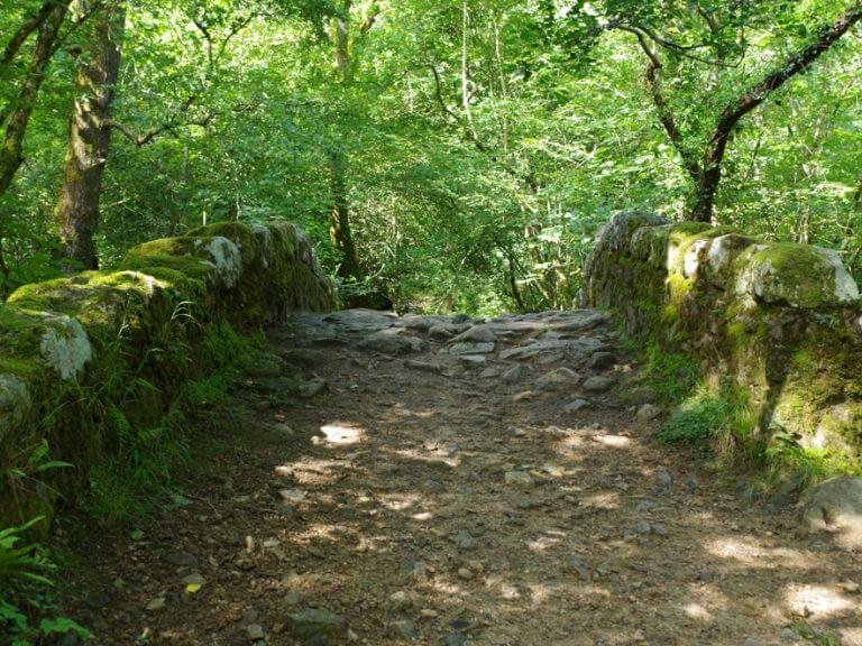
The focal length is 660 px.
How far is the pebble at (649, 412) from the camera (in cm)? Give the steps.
Endpoints: (635, 412), (660, 412)
True size ≈ 20.7 cm
Size in the image = 660 - 635 = 25 px
Distance from the camera = focal length · true size / size in the image = 660 · 20.7 / 25 = 546.5 cm
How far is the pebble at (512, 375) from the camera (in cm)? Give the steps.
Endpoints: (503, 381), (527, 366)
True size ≈ 29.9 cm
Size in the image = √((527 - 503)² + (381 - 366)²) = 28 px
Distance from the camera = focal length · true size / size in the image = 660 · 29.9 / 28 = 704.8 cm
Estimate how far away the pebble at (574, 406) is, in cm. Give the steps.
Endpoints: (564, 411), (588, 401)
True size ≈ 23.7 cm
Size in the image = √((588 - 564)² + (411 - 401)²) = 26 px
Distance from the camera = focal length · true size / size in the image = 660 · 23.7 / 26 = 601.6 cm
